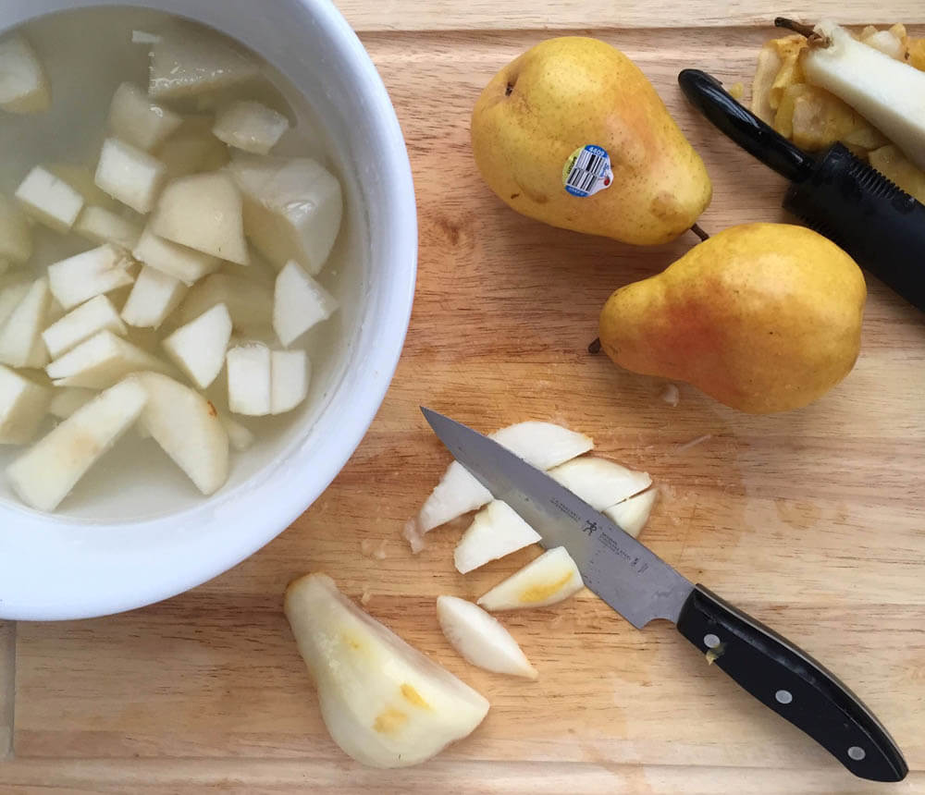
Measure the pear slice located at (376,681) for me, longest side.
7.7 centimeters
Verify: width of the pear slice located at (376,681) > 1.6 centimeters? (Y/N)
Y
Would you mind estimating how wide the whole pear located at (745,318) is?
6.0 centimeters
Looking at the knife handle located at (792,685), how wide is it?
2.2 centimeters
Set the gripper width for the paring knife: how wide is it?
2.4 centimeters
